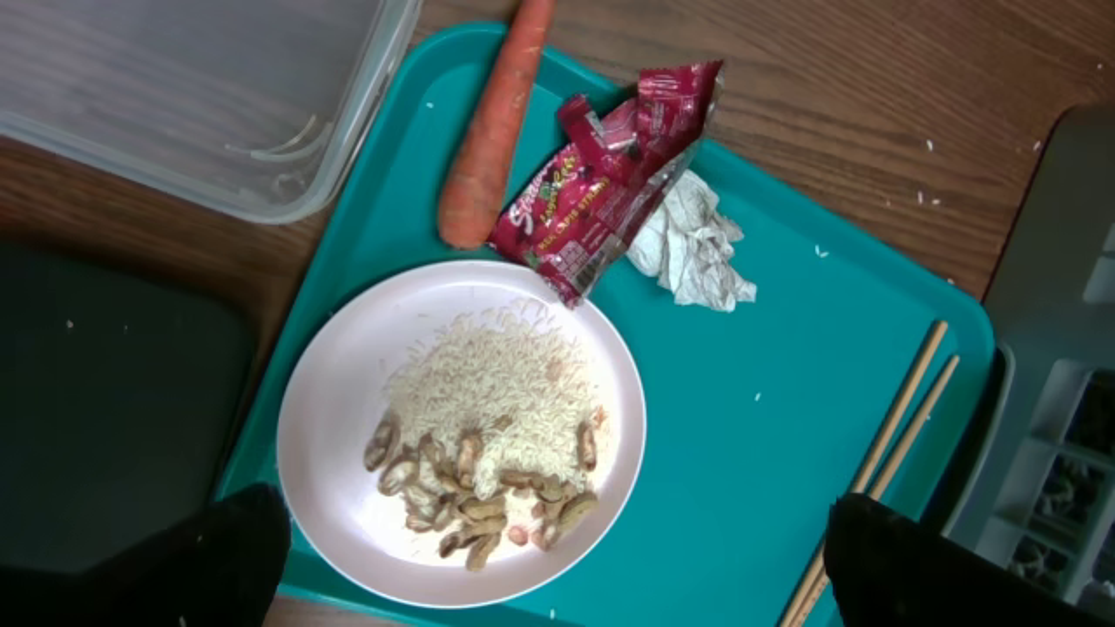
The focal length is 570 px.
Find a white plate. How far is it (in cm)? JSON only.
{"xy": [335, 403], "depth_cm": 28.0}
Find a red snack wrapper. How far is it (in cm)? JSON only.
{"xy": [570, 223], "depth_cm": 28.5}
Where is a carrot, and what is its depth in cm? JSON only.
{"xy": [474, 188], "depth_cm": 26.0}
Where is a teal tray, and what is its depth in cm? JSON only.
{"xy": [699, 559], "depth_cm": 35.9}
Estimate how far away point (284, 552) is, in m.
0.096
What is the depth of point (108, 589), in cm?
6.0
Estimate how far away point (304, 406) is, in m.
0.269
